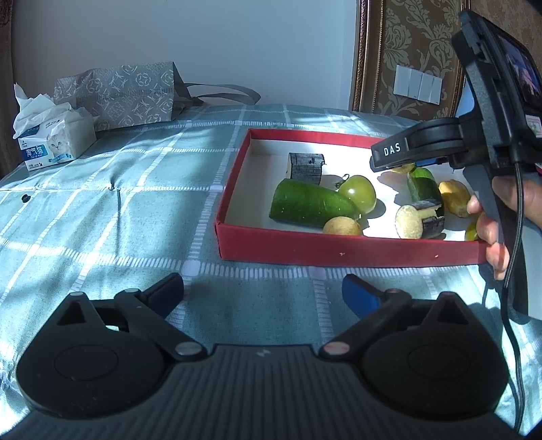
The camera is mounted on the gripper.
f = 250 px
- If the robot picked up the green tomato at x=356, y=188, which way would it have to carry it in the image to reach the grey bag at x=136, y=93, down or up?
- up
- If the robot picked up the green tomato at x=356, y=188, would it need to carry it left or right to reach the grey bag at x=136, y=93?
- left
- Compared with 6 centimeters, is the smaller cucumber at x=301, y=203 narrower? (yes/no)
- yes
- To be placed on the smaller cucumber, does the grey bag at x=136, y=93 have to go down or up in the frame?
- down
- Tell me whether the tissue box at x=59, y=139 has to head closer to the camera or farther from the camera to reach the green tomato at x=356, y=188.
- closer
- To bring the grey bag at x=136, y=93 to the smaller cucumber, should the robot move it toward the left or the right side of the image?
- right
- To bring the green tomato at x=356, y=188 to the tissue box at x=59, y=139, is the motion to the right or to the left in the image?
- left
